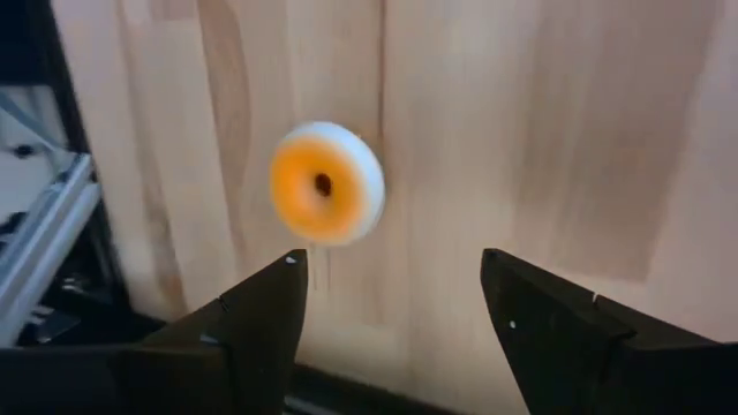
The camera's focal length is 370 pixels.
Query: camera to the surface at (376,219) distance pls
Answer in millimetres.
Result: 155 mm
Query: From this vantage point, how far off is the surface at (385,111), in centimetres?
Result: 14.1 cm
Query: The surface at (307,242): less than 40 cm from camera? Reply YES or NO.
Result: YES
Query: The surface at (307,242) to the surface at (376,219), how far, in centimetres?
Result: 4.1 cm
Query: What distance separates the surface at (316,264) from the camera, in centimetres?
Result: 18.1 cm
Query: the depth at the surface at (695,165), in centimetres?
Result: 10.9 cm
